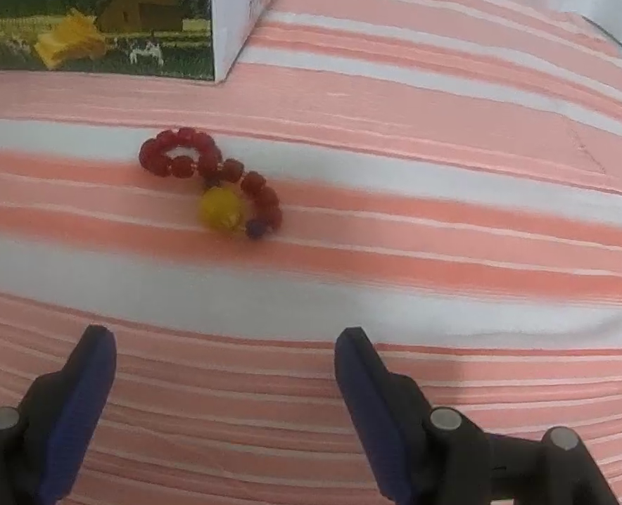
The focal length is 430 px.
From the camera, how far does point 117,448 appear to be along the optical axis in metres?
0.106

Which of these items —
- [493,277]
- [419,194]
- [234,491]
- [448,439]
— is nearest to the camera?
[448,439]

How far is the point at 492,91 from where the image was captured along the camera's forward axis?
27.6cm

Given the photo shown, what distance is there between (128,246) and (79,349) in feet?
0.214

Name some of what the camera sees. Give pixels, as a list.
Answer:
- red bracelet (214, 181)

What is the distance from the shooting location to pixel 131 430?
110mm

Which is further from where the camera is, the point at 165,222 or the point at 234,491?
the point at 165,222

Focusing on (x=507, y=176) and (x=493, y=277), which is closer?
(x=493, y=277)

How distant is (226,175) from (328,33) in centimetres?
19.5

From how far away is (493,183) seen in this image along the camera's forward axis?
0.680 ft

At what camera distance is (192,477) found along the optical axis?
106mm

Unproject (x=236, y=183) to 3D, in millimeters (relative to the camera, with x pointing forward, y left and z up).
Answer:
(168, 29, 28)

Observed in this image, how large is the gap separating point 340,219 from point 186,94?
0.118m

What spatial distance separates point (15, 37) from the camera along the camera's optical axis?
7.88 inches

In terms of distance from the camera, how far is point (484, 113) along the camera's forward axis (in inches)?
9.95

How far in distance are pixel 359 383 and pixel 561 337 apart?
10.7cm

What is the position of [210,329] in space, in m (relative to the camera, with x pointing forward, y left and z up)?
(0.137, 0.032, -0.025)

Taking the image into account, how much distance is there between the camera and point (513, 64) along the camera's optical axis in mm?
321
